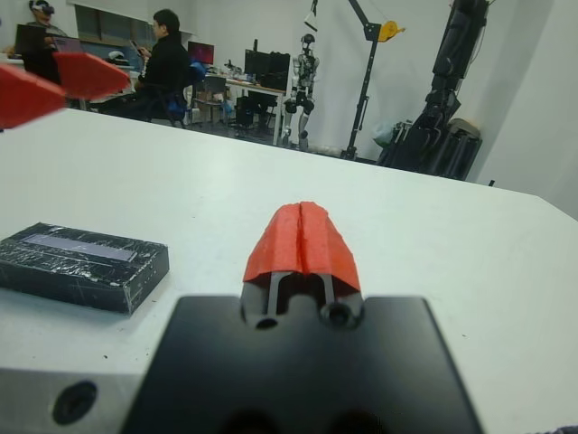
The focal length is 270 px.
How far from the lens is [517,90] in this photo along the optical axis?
210.9 cm

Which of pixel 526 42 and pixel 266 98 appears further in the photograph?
pixel 266 98

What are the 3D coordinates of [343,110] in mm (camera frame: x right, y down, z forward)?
(474, -1273, 2780)

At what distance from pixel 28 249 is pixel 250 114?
11.272ft

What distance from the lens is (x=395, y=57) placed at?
250.9 cm

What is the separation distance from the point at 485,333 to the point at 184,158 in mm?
488

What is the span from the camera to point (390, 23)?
220.0cm

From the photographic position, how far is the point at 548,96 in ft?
6.228

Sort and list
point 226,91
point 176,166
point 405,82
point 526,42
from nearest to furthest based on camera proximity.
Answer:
point 176,166 → point 526,42 → point 405,82 → point 226,91

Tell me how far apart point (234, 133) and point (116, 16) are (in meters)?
1.814

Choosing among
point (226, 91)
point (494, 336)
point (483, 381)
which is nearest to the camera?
point (483, 381)

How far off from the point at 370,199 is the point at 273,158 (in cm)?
22.8

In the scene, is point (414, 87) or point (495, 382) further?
point (414, 87)

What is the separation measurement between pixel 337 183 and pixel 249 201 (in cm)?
18.3

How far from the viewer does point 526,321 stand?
243 millimetres

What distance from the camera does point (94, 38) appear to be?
287.0 cm

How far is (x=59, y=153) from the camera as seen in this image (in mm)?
414

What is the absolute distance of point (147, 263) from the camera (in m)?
0.198

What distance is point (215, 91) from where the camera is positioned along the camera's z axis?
9.754 feet

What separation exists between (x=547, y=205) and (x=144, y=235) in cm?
76.0

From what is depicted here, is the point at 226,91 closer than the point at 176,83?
No

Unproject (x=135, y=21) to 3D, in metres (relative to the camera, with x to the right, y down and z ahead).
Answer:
(-1.880, -2.459, 3.051)

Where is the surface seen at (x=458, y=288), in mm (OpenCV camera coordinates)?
(162, 55, 271)
